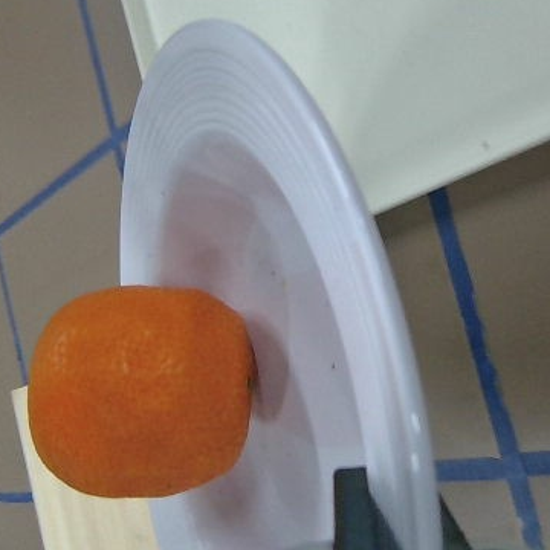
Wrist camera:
- Is it left or right that the orange at (142, 372) needs to move in order to be horizontally centred in the image?
A. right
B. left
- A.
- In the wrist camera's frame, what's the left/right, up/down and forward/back translation from the round plate at (245, 211) to the orange at (142, 372)?
A. 3.5 centimetres to the right; 4.9 centimetres up; 2.2 centimetres forward
B. 3.5 centimetres to the right; 4.9 centimetres down; 2.2 centimetres forward
C. 3.5 centimetres to the left; 4.9 centimetres up; 2.2 centimetres forward
D. 3.5 centimetres to the left; 4.9 centimetres down; 2.2 centimetres forward
- D.
- I'm curious, is the orange at (142, 372) wider than 10 centimetres?
A. No
B. Yes
- A.
